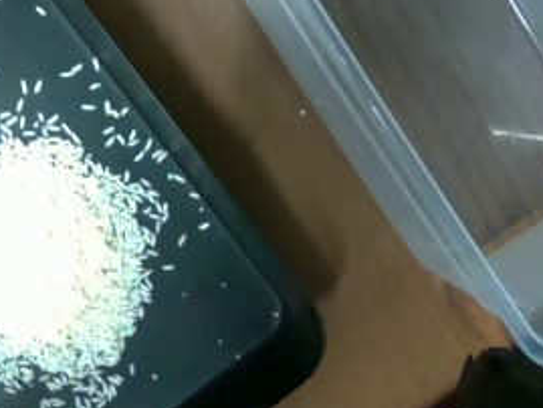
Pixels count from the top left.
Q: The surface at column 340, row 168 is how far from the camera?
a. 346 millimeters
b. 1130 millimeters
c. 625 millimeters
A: a
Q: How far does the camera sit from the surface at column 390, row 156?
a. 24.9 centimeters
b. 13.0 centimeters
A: a
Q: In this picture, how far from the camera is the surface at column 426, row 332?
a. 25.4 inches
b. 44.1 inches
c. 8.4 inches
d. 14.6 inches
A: d
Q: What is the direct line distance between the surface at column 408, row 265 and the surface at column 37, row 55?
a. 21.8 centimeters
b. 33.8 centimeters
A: a
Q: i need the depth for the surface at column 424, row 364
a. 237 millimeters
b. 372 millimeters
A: b
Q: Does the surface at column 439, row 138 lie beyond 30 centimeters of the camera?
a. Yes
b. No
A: a
